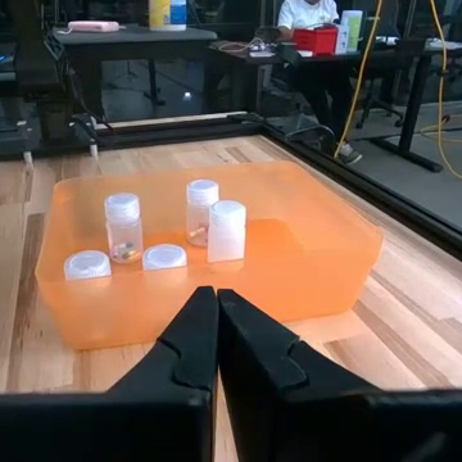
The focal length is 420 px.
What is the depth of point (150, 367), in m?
0.064
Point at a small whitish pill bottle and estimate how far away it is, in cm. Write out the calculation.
Position in the image: (121, 204)
Edge pixels: (106, 229), (141, 226)
Size in pixels = sqrt((141 - 106)^2 + (229 - 226)^2) = 35 px
Real size ≈ 3.2 cm
Distance from the camera = focal length * real size / size in pixels = 420 * 3.2 / 35 = 38.4 cm
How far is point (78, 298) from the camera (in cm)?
27.9
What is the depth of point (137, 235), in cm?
38.6
